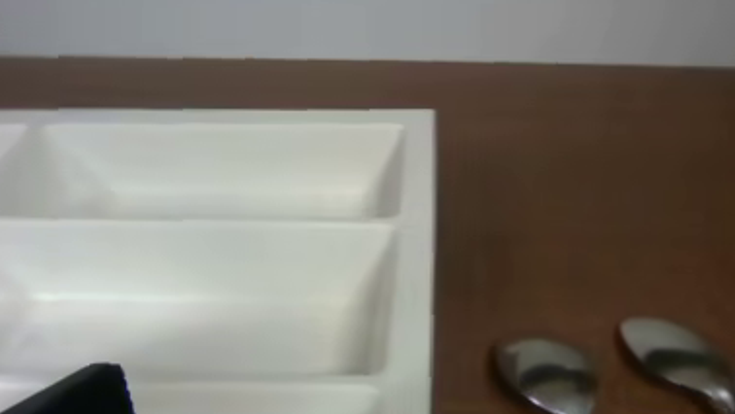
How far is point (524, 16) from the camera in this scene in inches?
22.71

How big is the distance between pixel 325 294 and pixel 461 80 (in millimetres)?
301

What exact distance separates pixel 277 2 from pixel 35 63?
0.252 m

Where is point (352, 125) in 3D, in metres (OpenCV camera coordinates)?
(-0.009, -0.054, 0.412)

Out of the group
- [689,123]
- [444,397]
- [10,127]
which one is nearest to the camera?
[444,397]

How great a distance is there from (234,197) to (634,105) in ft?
1.118

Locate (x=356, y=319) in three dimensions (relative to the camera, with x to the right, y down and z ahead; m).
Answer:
(-0.005, 0.059, 0.341)

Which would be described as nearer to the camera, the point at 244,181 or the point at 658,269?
the point at 658,269

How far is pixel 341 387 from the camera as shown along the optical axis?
24.7 centimetres

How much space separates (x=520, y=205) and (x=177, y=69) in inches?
14.79

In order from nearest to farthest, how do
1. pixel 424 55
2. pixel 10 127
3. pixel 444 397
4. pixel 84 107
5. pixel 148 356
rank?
pixel 444 397, pixel 148 356, pixel 10 127, pixel 84 107, pixel 424 55

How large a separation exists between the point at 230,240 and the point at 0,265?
0.132 meters

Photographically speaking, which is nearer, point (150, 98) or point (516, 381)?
point (516, 381)

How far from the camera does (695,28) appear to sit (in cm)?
55.9

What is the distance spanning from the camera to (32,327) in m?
0.353

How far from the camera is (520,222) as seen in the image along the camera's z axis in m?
0.401

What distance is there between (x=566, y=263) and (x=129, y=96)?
412 millimetres

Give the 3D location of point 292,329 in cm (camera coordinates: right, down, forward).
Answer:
(-3.8, 6.3, 33.8)

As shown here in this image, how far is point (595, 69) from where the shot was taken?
1.918 ft

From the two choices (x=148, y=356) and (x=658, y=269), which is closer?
(x=148, y=356)

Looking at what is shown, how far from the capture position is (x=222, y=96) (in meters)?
0.570

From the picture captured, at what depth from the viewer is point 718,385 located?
291 millimetres

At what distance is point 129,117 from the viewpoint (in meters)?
0.436
